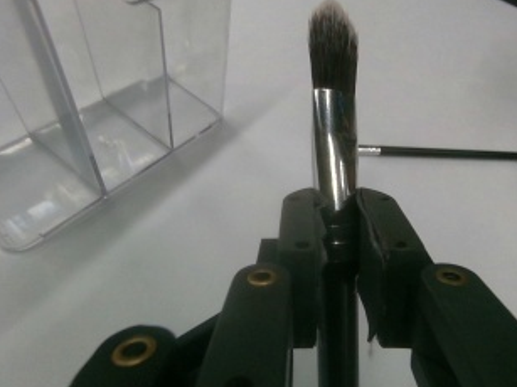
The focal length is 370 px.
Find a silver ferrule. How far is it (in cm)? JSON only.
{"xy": [334, 142], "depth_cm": 8.5}
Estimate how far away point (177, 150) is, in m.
0.200
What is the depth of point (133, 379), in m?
0.051
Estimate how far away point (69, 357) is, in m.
0.133
